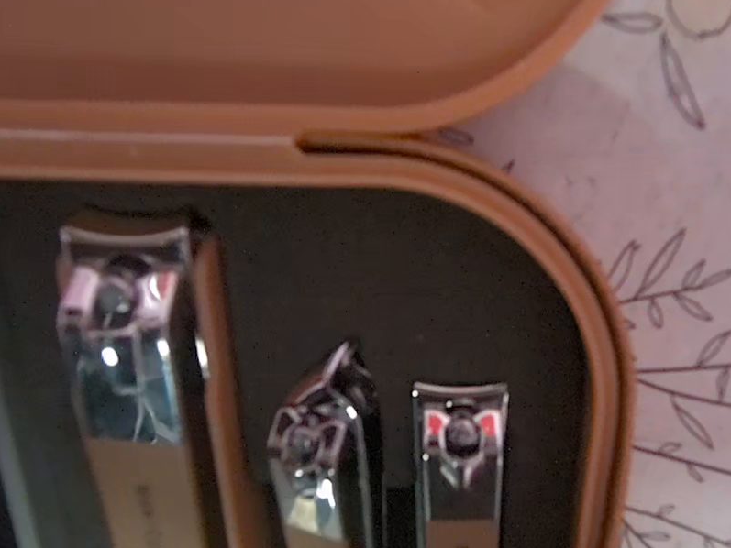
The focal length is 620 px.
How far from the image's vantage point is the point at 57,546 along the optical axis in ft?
0.32

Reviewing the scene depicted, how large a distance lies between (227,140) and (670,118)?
0.178ft

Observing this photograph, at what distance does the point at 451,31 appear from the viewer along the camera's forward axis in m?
0.07

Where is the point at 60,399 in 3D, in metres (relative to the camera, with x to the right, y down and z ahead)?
(-0.041, 0.017, 0.090)

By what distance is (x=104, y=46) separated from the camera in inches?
3.19

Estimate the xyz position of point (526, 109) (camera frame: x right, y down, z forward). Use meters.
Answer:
(0.021, -0.020, 0.080)

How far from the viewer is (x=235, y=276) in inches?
3.29

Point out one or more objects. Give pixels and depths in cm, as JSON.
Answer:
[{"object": "small clipper", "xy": [459, 508], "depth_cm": 8.4}, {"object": "slanted clipper", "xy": [328, 543], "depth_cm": 8.6}, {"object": "large clipper", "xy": [150, 468], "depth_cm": 8.4}, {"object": "black insert", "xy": [348, 258], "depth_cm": 8.1}, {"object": "grey nail file", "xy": [36, 487], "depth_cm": 9.4}]

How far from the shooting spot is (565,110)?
79mm

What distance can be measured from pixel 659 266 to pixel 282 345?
0.172 ft

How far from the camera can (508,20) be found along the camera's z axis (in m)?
0.07

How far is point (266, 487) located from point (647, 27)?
7.8cm

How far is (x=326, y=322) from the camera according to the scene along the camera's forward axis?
0.08 meters

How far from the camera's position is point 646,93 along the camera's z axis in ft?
0.25

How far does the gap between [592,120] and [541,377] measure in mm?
32
